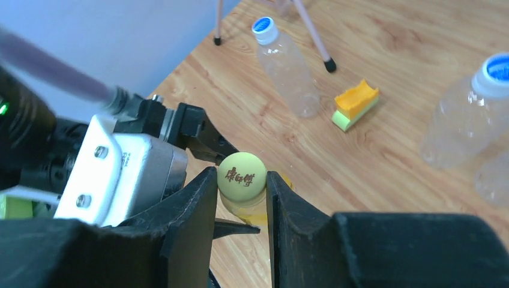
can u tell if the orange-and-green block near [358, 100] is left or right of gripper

Right

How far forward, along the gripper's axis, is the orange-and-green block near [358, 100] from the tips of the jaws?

9.5 inches

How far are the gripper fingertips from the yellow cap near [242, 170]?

0.1 inches

